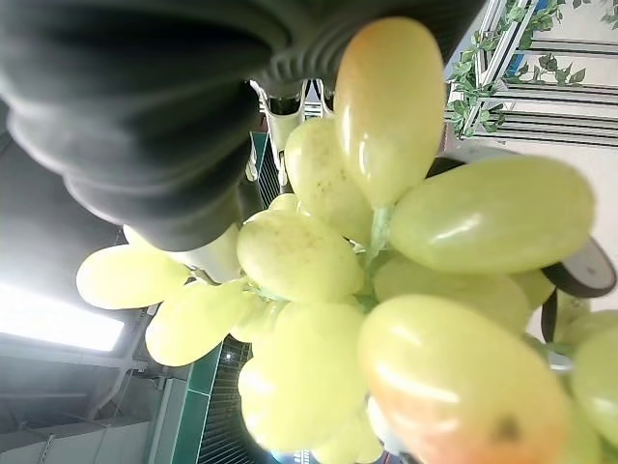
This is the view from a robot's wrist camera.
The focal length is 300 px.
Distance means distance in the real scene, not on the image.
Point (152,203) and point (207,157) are 0.017 m apart.
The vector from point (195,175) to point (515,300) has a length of 0.082 m.
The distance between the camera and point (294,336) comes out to 0.085 m.
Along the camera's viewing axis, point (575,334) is 0.108 m out.
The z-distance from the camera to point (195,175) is 0.065 m.
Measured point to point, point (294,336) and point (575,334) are 0.103 m apart.
